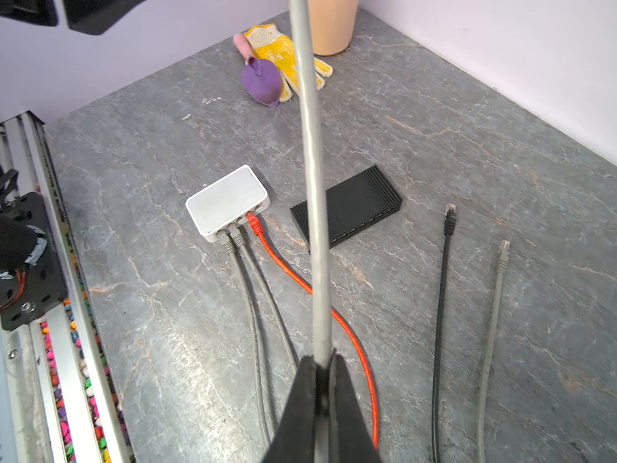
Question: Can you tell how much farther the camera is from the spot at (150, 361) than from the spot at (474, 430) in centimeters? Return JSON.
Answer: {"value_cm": 5.6}

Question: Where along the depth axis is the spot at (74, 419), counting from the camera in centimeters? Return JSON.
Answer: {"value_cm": 29.9}

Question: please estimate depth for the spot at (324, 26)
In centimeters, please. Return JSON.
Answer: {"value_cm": 47.1}

